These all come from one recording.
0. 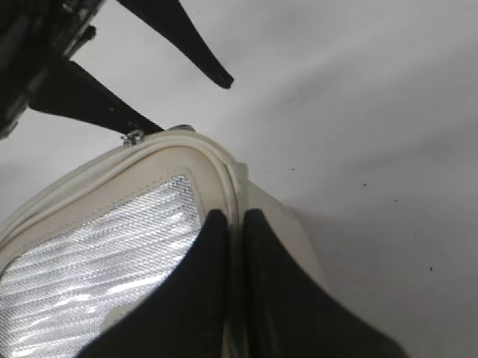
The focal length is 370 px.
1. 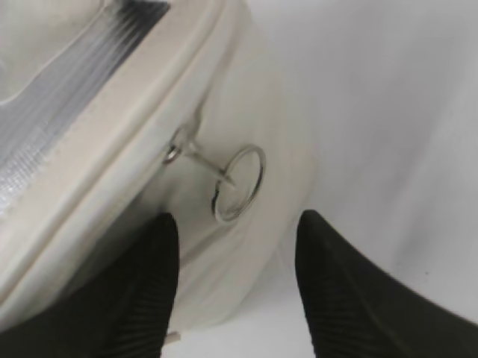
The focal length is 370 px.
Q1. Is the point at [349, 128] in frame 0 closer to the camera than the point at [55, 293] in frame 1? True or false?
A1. false

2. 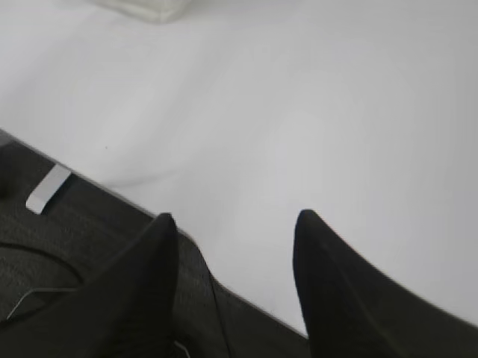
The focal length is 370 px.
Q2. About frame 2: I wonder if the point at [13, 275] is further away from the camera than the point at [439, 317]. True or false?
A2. true

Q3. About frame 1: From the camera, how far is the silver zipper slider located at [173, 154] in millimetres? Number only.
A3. 104

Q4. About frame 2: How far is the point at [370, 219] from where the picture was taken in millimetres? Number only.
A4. 344

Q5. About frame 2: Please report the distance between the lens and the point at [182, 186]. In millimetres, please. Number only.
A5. 366

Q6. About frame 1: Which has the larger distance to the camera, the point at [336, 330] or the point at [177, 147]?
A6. point at [177, 147]

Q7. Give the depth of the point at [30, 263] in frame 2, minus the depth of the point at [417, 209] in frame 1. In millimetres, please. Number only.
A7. 912

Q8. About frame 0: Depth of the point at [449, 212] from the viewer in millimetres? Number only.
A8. 233

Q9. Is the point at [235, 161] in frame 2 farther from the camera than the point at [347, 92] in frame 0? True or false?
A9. true

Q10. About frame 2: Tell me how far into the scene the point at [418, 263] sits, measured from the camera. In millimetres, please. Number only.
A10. 326

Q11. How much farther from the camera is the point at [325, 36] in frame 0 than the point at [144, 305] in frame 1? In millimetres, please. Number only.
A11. 217

